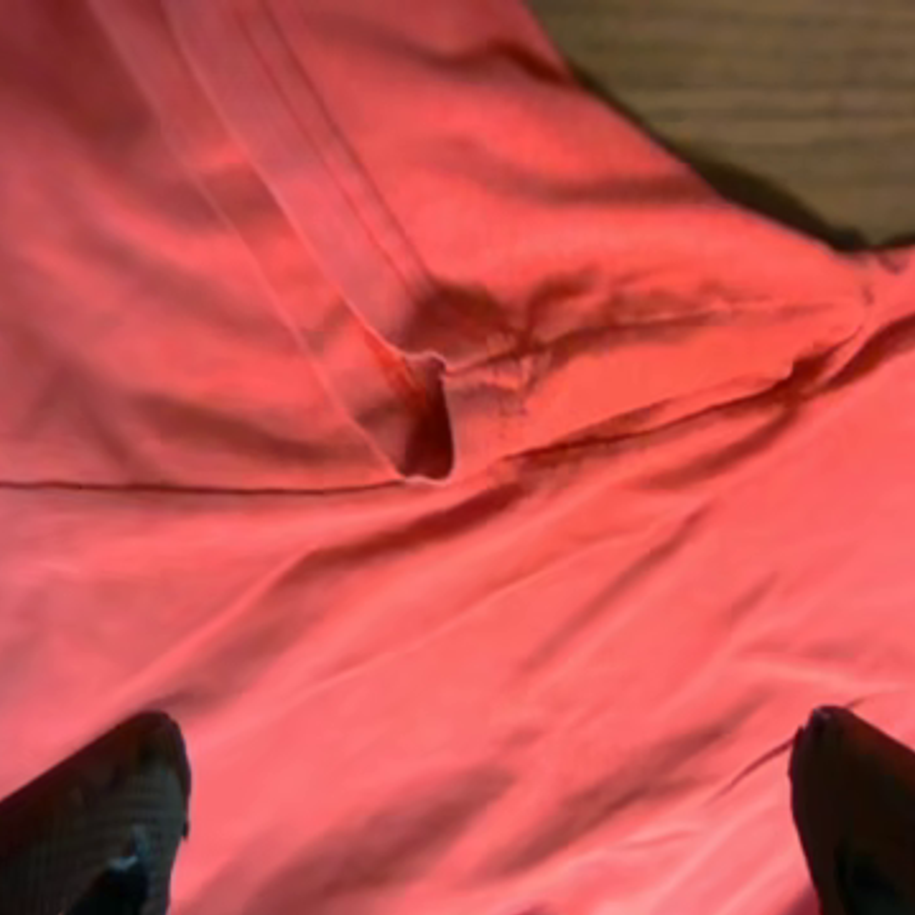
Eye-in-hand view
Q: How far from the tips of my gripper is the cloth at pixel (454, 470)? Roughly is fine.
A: 10 cm
